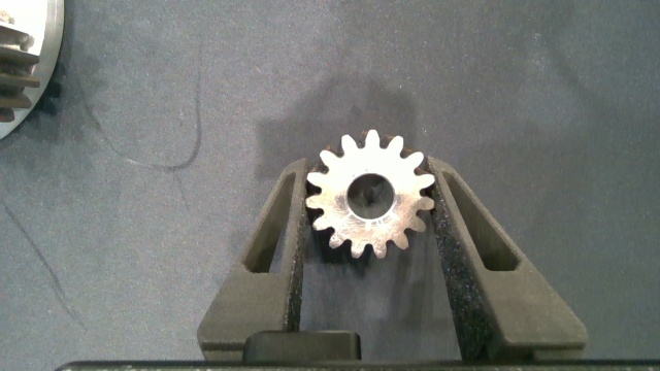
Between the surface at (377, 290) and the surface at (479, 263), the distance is 69 mm.
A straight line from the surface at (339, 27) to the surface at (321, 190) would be 60 mm long.
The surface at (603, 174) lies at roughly 131 mm from the camera.
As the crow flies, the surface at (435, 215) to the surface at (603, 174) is 76 mm.
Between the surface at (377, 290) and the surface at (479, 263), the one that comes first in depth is the surface at (479, 263).
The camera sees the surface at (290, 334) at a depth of 60 mm.
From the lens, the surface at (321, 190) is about 113 mm away.
